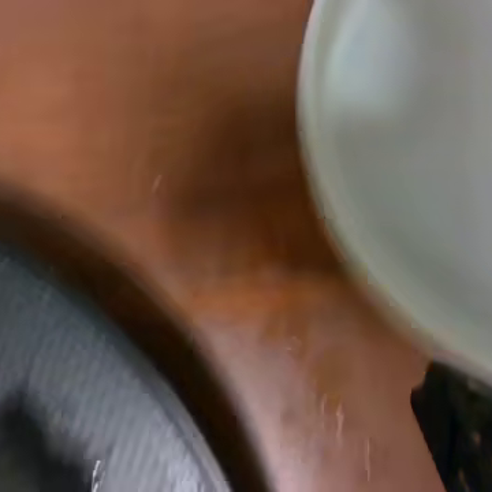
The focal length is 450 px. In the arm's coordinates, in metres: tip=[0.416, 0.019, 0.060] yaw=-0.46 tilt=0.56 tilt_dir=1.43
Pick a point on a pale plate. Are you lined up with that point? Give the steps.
Pale plate: pixel (479, 178)
Spot straight below the gripper: (225, 358)
Offset right in the image ≈ 0.085 m
Offset up in the image ≈ 0.062 m
Image right, in the arm's axes = (cos(yaw), sin(yaw)) = (cos(-0.46), sin(-0.46)) = (0.896, -0.444)
Image up, in the arm's axes = (-sin(yaw), cos(yaw)) = (0.444, 0.896)
Move = offset right * image right + offset up * image up = 0.085 * (0.896, -0.444) + 0.062 * (0.444, 0.896) = (0.104, 0.018) m
Goal = tip + move = (0.416, 0.019) + (0.104, 0.018) = (0.520, 0.037) m
Length of the move = sqrt(0.104^2 + 0.018^2) = 0.106 m
Lined up (within 0.02 m)? 0.106 >= 0.02, so no
